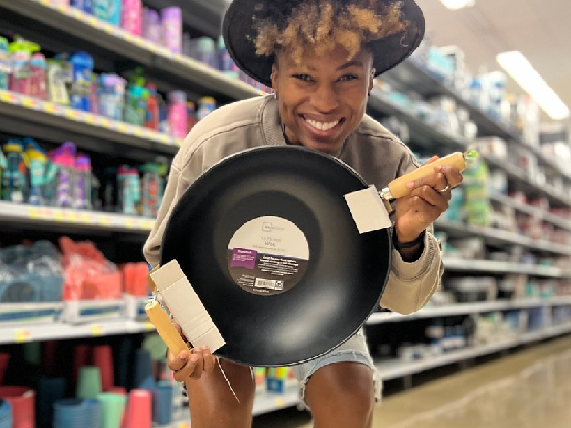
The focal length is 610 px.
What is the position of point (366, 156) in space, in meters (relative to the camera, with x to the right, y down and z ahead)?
(0.16, -0.11, 1.22)

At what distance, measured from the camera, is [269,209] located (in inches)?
41.1

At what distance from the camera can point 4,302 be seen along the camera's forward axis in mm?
2031

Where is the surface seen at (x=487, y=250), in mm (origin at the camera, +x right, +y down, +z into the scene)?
(2167, 390, 6616)

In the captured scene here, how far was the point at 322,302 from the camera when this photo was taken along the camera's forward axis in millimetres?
1061

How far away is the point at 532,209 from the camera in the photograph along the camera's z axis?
276 inches

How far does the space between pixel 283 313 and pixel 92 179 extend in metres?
1.75

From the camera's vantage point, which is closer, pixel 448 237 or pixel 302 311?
pixel 302 311

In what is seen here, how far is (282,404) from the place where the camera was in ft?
9.44

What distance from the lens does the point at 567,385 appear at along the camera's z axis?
4368 mm

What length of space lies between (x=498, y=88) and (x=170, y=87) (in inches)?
168

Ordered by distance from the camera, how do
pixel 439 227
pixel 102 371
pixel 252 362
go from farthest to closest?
pixel 439 227
pixel 102 371
pixel 252 362

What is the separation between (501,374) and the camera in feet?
16.3

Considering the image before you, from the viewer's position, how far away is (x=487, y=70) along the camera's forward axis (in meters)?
7.87

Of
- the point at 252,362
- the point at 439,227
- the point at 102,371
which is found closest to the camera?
the point at 252,362

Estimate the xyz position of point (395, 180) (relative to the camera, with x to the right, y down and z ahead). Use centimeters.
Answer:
(17, -5, 97)

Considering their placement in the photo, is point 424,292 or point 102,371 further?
point 102,371

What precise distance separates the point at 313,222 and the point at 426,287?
26 centimetres

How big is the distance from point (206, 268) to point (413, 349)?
361cm

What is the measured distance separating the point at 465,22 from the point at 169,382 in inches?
209

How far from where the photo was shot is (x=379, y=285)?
3.44 feet

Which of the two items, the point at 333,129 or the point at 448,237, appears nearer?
the point at 333,129

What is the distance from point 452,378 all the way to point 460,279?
86cm
